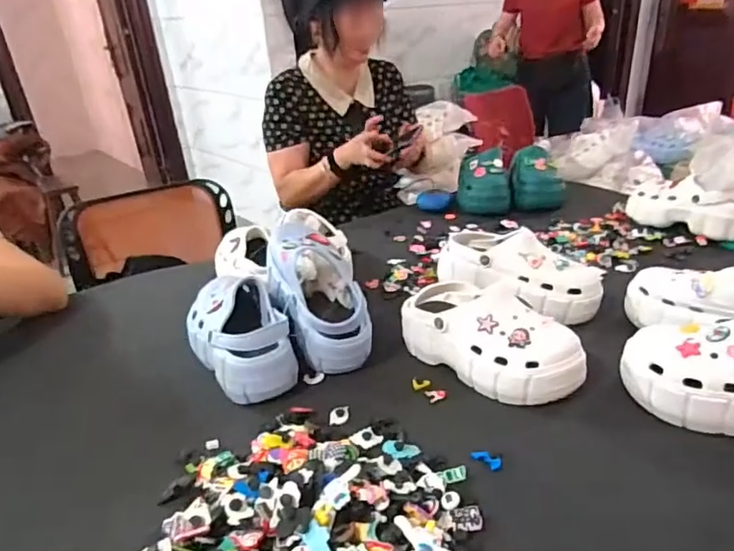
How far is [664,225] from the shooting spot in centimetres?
115.4

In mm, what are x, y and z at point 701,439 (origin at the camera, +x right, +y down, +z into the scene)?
(370, 181, 577)

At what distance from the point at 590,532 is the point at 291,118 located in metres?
1.272

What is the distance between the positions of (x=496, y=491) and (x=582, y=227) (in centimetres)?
72.3

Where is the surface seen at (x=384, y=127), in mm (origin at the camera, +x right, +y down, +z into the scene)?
(57, -433, 1696)

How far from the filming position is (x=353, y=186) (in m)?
1.678

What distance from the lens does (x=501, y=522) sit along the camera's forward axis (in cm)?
60.0

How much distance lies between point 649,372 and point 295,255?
454mm

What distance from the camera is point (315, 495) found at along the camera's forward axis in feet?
1.637

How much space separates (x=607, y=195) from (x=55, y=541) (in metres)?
1.501

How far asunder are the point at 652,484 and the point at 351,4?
4.359 ft

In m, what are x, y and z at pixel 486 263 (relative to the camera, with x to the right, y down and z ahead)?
(0.187, -0.017, 0.857)

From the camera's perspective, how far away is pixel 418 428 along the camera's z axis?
26.44 inches

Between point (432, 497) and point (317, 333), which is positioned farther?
point (317, 333)

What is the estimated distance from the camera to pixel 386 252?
125.3cm

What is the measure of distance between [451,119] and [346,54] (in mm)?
804

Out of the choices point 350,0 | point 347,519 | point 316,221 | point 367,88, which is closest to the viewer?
point 347,519

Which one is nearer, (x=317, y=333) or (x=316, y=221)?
(x=317, y=333)

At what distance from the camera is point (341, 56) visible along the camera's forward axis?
154.6cm

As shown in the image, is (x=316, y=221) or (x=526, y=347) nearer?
(x=526, y=347)

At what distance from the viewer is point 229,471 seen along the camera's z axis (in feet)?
1.809

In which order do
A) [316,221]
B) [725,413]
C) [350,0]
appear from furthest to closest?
1. [350,0]
2. [316,221]
3. [725,413]

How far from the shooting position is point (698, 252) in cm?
106.8
